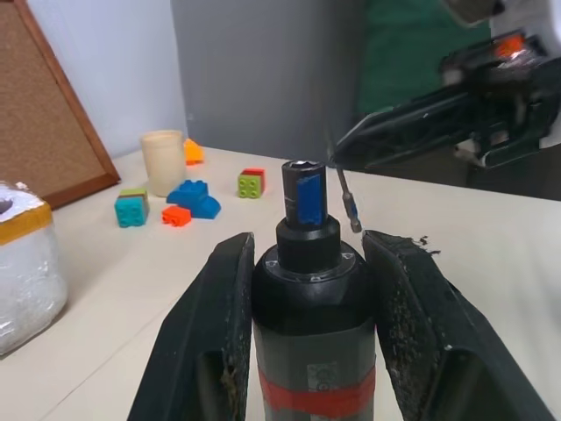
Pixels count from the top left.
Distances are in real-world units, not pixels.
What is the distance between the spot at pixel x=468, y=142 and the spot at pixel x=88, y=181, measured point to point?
About 536 mm

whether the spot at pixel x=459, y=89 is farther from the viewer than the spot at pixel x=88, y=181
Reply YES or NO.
NO

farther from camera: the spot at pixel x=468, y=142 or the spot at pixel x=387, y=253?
The spot at pixel x=468, y=142

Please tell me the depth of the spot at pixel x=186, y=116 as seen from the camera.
About 891 mm

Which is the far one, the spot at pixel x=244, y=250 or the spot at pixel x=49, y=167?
The spot at pixel x=49, y=167

